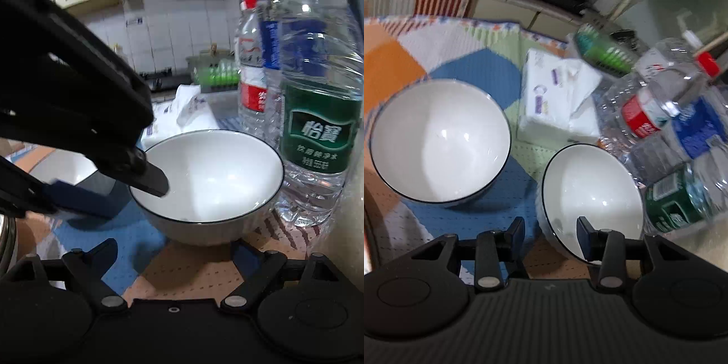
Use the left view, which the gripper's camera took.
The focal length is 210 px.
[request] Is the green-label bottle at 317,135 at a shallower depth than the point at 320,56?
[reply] nope
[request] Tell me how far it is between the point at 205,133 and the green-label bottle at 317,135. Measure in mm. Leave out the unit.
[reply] 110
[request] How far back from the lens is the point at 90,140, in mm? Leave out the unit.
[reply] 70
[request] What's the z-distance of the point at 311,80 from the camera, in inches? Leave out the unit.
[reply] 3.9
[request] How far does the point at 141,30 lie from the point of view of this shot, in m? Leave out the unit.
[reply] 1.206
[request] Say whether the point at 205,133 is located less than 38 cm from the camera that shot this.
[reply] yep
